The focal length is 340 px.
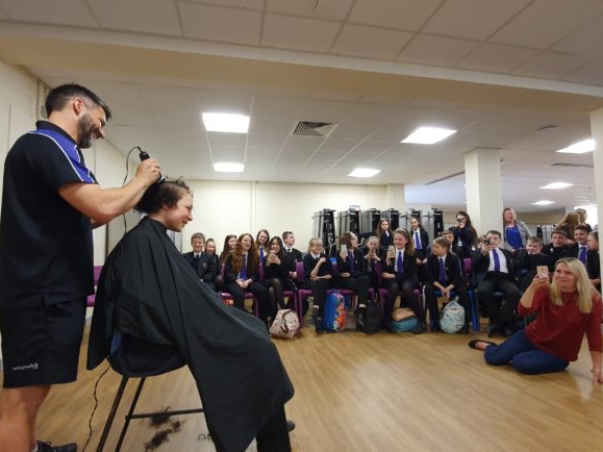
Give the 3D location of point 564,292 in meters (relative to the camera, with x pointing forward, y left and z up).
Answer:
(2.58, -1.97, -0.49)

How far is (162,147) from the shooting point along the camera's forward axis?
5597mm

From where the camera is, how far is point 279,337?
3.82m

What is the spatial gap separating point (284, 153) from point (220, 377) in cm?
529

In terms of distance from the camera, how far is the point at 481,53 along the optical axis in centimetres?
312

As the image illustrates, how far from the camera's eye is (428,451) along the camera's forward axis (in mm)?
1627

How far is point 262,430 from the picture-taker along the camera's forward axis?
1.19 meters

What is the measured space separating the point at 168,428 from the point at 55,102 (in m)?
1.67

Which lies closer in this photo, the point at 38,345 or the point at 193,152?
the point at 38,345

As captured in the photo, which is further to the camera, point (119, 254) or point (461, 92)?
point (461, 92)

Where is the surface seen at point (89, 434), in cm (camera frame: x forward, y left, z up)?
(177, 111, -109)

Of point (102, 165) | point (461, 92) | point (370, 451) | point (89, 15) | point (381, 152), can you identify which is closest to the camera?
point (370, 451)

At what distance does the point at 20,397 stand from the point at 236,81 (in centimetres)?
295

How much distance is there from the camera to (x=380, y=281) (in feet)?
14.8

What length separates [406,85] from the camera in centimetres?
345

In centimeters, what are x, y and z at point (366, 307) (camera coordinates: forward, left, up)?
(419, -79, -100)

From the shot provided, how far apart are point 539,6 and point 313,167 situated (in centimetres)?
477

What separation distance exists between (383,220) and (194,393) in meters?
4.24

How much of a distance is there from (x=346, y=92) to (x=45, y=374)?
11.5 ft

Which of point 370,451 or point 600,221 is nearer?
point 370,451

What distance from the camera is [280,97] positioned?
3907 millimetres

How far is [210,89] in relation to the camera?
3.66 metres

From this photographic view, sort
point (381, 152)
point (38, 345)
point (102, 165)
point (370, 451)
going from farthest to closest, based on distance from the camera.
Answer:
point (381, 152)
point (102, 165)
point (370, 451)
point (38, 345)
